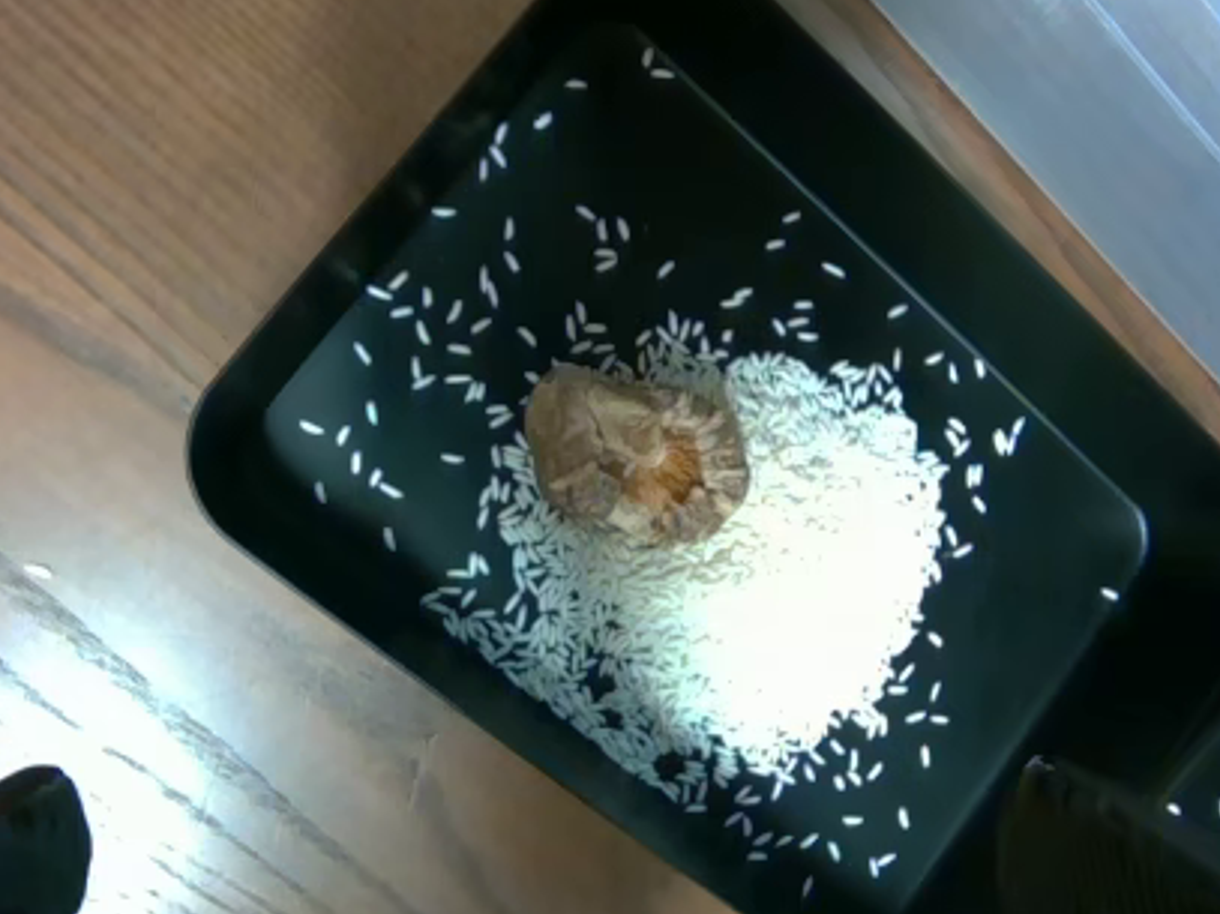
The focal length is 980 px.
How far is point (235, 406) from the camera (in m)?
0.249
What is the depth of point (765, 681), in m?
0.292
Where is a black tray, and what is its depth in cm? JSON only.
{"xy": [702, 148], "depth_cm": 28.2}
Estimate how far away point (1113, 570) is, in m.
0.321
